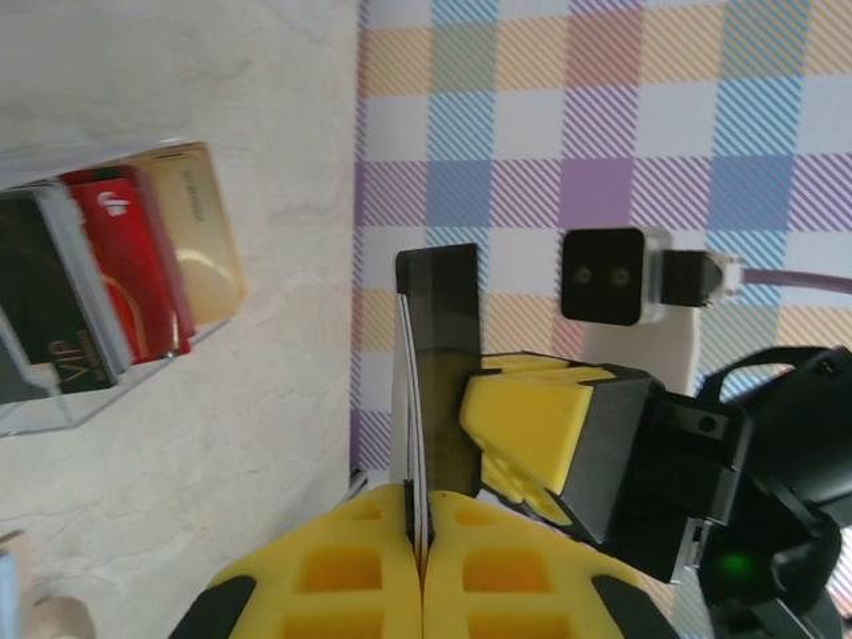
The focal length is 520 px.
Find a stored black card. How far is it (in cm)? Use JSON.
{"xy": [40, 314], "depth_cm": 20.4}
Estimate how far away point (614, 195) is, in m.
0.661
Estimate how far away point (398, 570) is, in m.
0.063
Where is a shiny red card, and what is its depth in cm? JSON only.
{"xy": [127, 253], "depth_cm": 23.1}
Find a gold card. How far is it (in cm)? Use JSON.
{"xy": [200, 240], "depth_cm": 26.1}
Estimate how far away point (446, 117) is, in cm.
69.9
